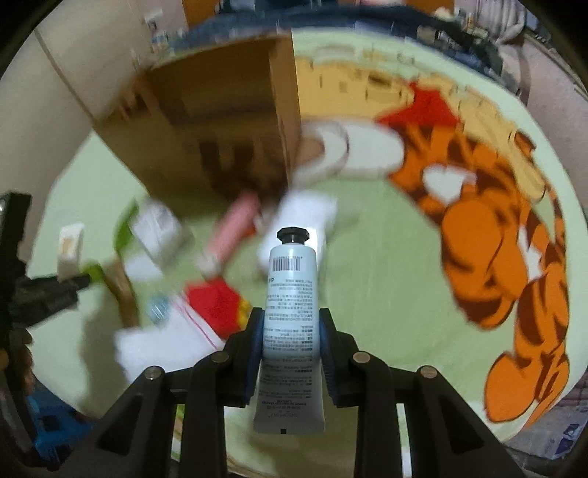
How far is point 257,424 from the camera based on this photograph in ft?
0.249

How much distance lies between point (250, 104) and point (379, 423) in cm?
19.4

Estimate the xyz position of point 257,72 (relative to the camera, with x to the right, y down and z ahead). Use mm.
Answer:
(-24, -116, 120)

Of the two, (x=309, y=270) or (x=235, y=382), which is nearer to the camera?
(x=235, y=382)

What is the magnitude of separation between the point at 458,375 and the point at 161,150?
0.350m

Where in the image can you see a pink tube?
[235,228]

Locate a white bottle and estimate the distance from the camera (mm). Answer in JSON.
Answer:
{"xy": [304, 220], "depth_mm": 197}

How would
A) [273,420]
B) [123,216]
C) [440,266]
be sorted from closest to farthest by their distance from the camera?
[273,420]
[440,266]
[123,216]

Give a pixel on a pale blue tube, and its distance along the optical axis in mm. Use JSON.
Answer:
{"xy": [290, 294], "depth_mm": 103}

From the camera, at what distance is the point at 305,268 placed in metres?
0.112

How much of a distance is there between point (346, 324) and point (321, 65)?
49.9cm

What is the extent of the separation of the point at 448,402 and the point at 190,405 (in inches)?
3.10

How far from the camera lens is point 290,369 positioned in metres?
0.086

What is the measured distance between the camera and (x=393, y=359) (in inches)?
6.15

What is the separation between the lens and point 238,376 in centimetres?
6.6

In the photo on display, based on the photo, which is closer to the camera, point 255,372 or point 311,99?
point 255,372

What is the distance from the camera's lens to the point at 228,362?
69 millimetres

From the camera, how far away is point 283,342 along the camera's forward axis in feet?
0.302

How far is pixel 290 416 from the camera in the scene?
7.7 centimetres

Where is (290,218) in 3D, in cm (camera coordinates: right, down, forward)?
(-0.1, -2.1, 20.0)
